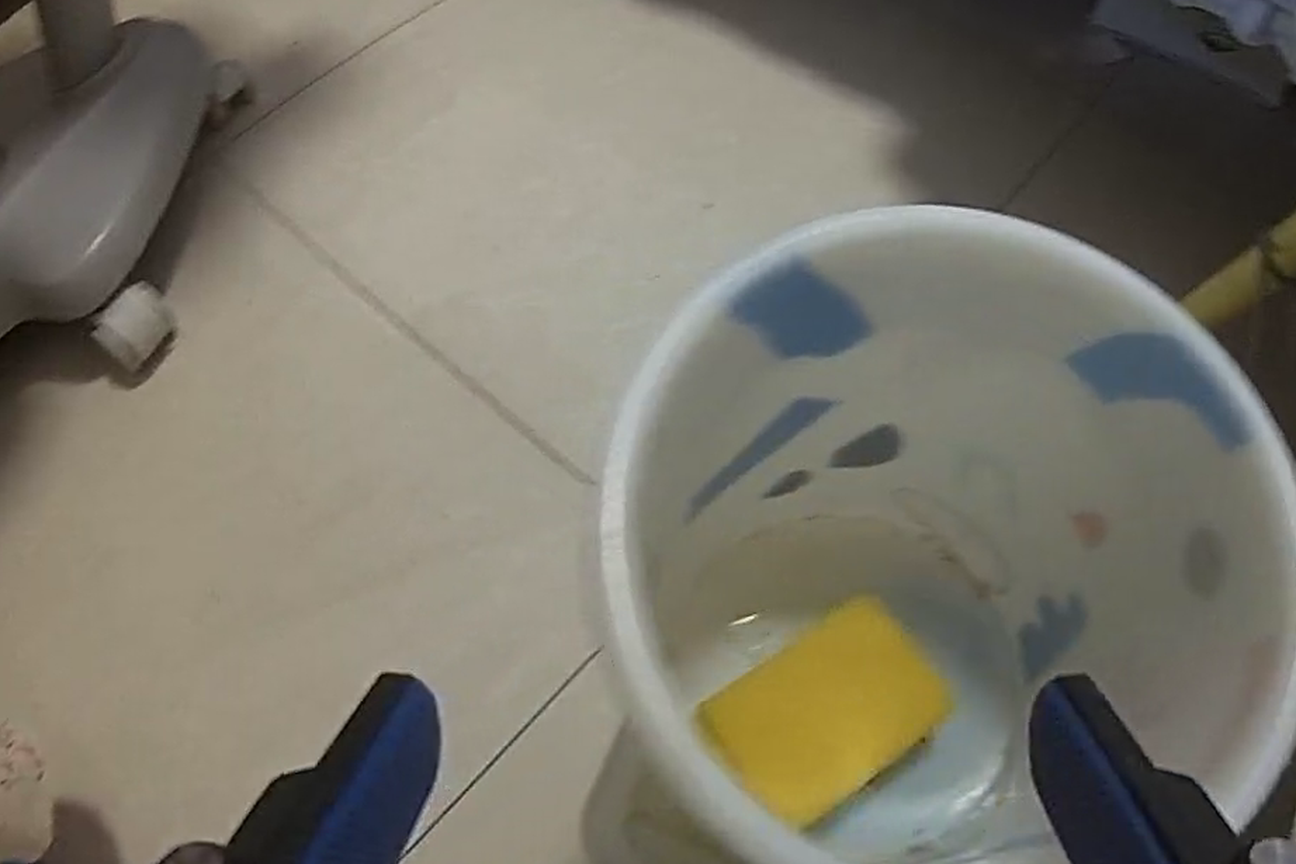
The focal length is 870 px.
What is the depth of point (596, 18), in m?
0.748
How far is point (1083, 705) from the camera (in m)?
0.098
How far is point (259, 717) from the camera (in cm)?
44.5
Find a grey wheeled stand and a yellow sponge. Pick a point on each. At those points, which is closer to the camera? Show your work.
Grey wheeled stand: at (30, 214), depth ≈ 48.4 cm
Yellow sponge: at (825, 715), depth ≈ 31.0 cm
Compare the depths: 31.0 < 48.4
Closer: yellow sponge
